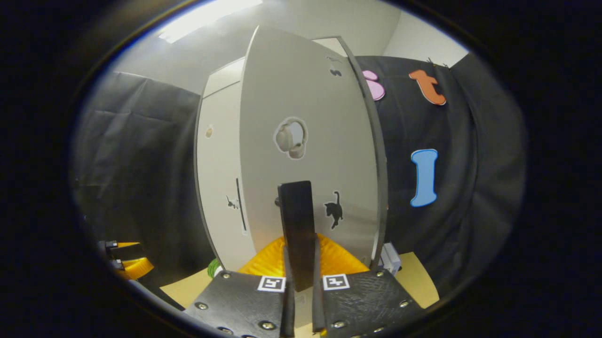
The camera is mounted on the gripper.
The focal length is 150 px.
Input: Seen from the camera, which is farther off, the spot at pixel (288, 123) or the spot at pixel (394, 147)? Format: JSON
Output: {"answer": "spot at pixel (394, 147)"}
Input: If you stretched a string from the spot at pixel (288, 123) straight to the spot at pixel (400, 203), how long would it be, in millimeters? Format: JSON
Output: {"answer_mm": 679}
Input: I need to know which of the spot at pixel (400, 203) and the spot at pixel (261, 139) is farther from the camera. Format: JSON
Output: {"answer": "spot at pixel (400, 203)"}
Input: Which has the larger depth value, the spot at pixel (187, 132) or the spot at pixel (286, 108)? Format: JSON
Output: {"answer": "spot at pixel (187, 132)"}
